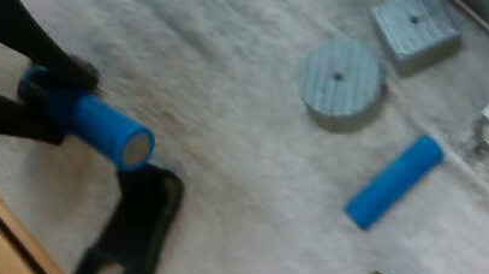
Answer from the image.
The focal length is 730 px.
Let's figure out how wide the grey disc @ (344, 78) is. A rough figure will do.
5 centimetres
